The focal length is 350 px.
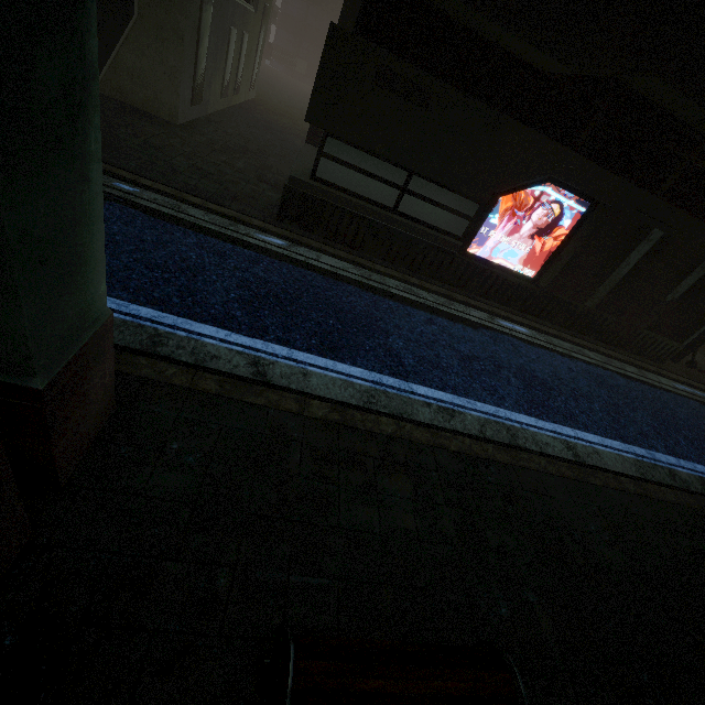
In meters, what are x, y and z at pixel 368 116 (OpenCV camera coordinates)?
(0.30, -4.47, 6.67)

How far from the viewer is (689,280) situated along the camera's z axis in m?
9.02

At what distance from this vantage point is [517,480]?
457 cm

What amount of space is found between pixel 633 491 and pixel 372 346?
14.9ft

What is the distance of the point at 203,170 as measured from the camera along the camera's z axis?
331 inches

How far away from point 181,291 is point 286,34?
50.2 meters

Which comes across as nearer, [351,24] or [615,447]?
[615,447]

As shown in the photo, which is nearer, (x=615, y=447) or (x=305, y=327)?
(x=305, y=327)

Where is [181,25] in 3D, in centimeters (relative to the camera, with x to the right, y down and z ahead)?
(-438, -836, 902)

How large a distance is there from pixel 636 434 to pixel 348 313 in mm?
6052

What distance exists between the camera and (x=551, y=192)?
25.0 ft

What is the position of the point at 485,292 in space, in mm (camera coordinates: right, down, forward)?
(3418, -1546, 9078)

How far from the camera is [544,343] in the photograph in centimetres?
861

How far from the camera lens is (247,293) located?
5398mm

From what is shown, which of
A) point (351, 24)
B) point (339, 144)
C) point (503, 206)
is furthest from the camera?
point (351, 24)

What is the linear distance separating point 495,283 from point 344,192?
4.35 meters

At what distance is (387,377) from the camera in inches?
203

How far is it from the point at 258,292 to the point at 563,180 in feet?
22.4

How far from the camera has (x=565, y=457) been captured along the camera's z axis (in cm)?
542

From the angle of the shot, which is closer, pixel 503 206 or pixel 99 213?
pixel 99 213

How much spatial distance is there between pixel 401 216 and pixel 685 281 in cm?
758

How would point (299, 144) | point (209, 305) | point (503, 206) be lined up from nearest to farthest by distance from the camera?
1. point (209, 305)
2. point (503, 206)
3. point (299, 144)

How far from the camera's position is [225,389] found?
385cm
